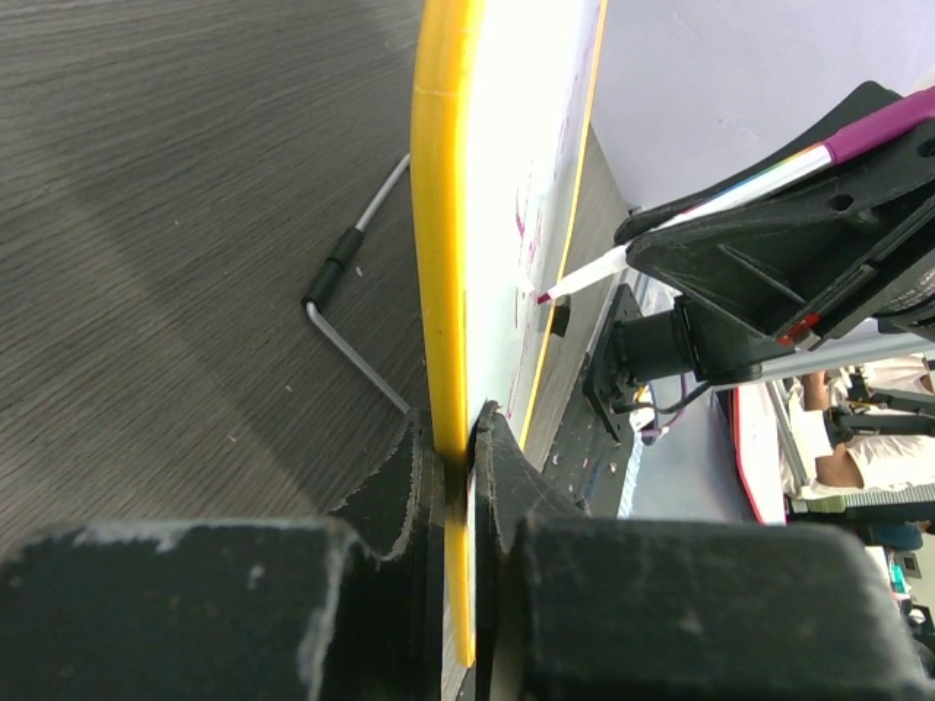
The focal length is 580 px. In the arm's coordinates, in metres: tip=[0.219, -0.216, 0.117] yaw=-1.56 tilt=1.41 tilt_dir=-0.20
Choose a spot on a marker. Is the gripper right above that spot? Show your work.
Marker: at (903, 116)
Spot straight below the gripper: (226, 480)
Offset right in the image ≈ 0.113 m
Offset up in the image ≈ 0.123 m
Image right, in the arm's axes = (cos(yaw), sin(yaw)) = (cos(-1.56), sin(-1.56)) = (0.011, -1.000)
Image up, in the arm's axes = (-sin(yaw), cos(yaw)) = (1.000, 0.011)
Move = offset right × image right + offset up × image up = 0.113 × (0.011, -1.000) + 0.123 × (1.000, 0.011) = (0.124, -0.112) m
Target = tip + move = (0.219, -0.216) + (0.124, -0.112) = (0.343, -0.328) m
Length of the move = √(0.124² + (-0.112)²) = 0.167 m
Lined up (within 0.02 m)? 0.167 ≥ 0.02, so no
